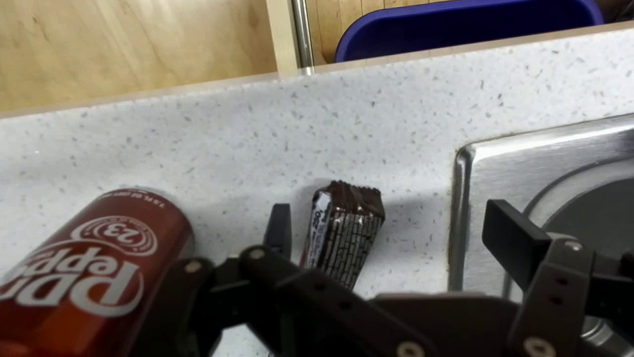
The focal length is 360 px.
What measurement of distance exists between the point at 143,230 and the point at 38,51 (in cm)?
24.7

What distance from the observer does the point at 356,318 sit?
0.078 m

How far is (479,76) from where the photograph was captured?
16.9 centimetres

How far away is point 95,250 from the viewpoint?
132 mm

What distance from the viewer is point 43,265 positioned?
0.121 m

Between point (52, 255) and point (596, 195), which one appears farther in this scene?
point (596, 195)

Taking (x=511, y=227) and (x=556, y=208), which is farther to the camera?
(x=556, y=208)

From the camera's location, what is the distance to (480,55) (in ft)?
0.543

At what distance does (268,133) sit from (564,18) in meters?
0.568

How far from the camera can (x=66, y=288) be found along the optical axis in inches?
4.47

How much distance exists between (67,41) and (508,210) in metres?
0.343

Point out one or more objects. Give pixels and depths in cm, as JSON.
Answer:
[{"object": "can", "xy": [98, 263], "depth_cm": 12.8}, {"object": "drawer", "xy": [139, 44], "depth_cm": 30.0}, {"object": "counter", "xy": [386, 124], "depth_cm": 17.6}]

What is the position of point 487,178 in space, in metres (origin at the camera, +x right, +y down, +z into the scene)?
(0.086, 0.002, 0.186)

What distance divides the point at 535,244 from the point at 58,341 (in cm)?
14.9

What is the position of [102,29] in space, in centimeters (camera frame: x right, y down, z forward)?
(-17.7, -11.8, 29.4)

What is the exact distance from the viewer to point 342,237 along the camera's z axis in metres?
0.168

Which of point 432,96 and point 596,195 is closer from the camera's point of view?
point 432,96

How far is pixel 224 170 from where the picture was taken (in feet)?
0.594
